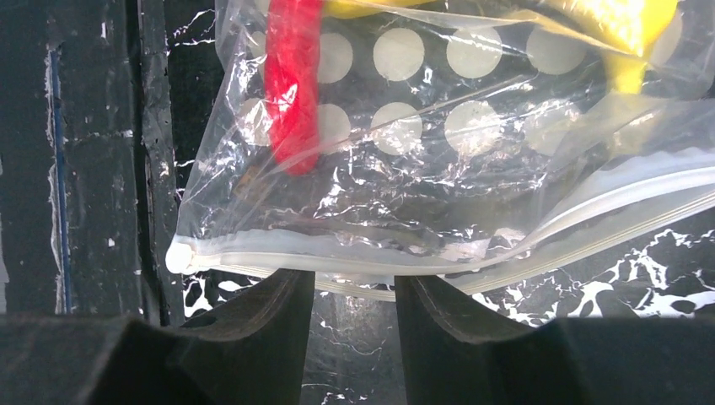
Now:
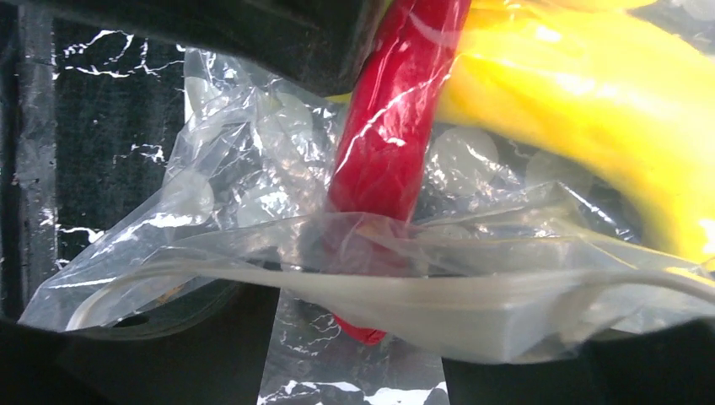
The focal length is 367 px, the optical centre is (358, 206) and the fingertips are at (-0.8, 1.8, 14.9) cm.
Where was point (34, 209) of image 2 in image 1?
[155, 165]
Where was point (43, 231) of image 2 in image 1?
[162, 181]
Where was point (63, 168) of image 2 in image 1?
[177, 117]
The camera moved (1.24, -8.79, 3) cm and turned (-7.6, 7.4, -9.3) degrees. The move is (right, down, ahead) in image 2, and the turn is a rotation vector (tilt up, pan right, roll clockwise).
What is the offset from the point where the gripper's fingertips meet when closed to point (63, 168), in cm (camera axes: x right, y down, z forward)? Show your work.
In image 1: (177, 117)
Lens distortion: small
With the camera's turn undone = (177, 117) rotated by (7.6, -7.4, 9.3) degrees = (126, 18)
Shift in y = 18 - 168 = -150 px
Pixels from centre = 18 - 206 = -188 px
Depth = (focal length * move down - pixels from centre * move ahead) / shift = (367 * (-8.79) - (-188) * 3) / (-150) = (-3225.93 - (-564)) / (-150) = -2661.93 / (-150) = 17.7 cm
Right of the camera ≈ -14.4 cm
Down from the camera ≈ -1.9 cm
Offset = (right, down, depth) - fingertips = (-14.4, -1.9, 17.7) - (-0.8, 1.8, 14.9) = (-13.6, -3.7, 2.8) cm
Between the fingers? no
